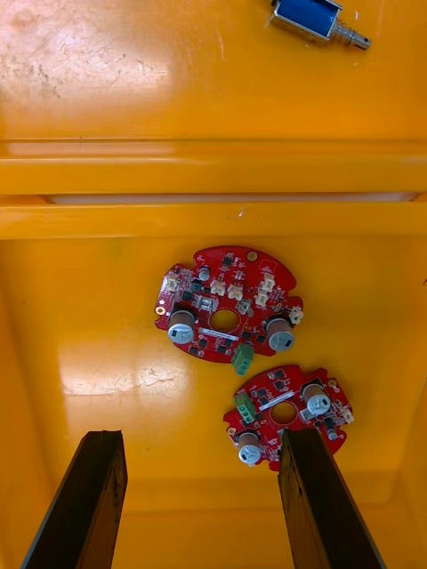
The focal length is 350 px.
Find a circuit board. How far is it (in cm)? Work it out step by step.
Position in the image: (261, 394)
Endpoints: (227, 434), (345, 397)
Size in pixels = √((345 − 227)² + (434 − 397)²) = 124 px
Physical size ≈ 9.3 cm
Depth = focal length × physical size / size in pixels = 350 × 9.3 / 124 = 26.3 cm
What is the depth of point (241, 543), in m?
0.297
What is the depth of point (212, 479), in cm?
29.7
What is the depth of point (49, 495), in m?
0.294
